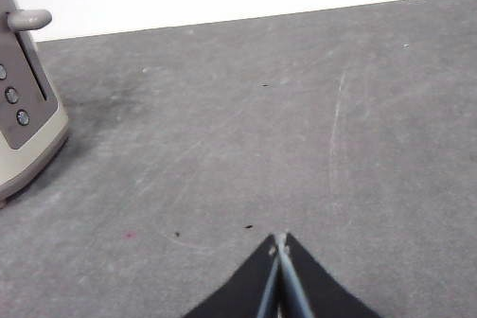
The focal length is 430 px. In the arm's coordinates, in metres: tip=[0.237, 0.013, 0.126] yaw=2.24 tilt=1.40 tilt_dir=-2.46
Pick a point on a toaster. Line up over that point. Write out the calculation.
Toaster: pixel (19, 115)
Where the gripper would land: below the picture
Offset right in the picture ≈ -0.221 m
Offset up in the picture ≈ 0.233 m
Picture right, in the arm's axes = (cos(yaw), sin(yaw)) = (cos(2.24), sin(2.24)) = (-0.620, 0.784)
Picture up, in the arm's axes = (-sin(yaw), cos(yaw)) = (-0.784, -0.620)
Move = offset right * picture right + offset up * picture up = -0.221 * (-0.620, 0.784) + 0.233 * (-0.784, -0.620) = (-0.046, -0.318) m
New position = tip + move = (0.237, 0.013) + (-0.046, -0.318) = (0.191, -0.305) m
Distance to move = sqrt((-0.046)^2 + (-0.318)^2) = 0.321 m
Lined up to begin with (within 0.02 m)? 0.321 >= 0.02, so no
